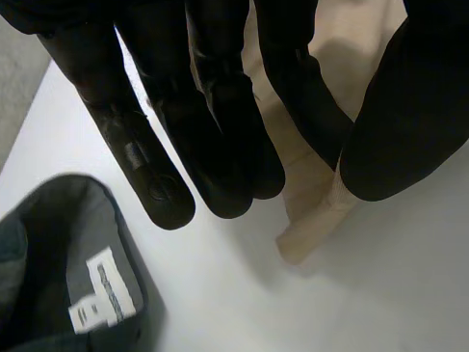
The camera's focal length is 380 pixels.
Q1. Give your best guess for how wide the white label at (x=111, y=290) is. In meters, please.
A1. The breadth of the white label at (x=111, y=290) is about 0.017 m.

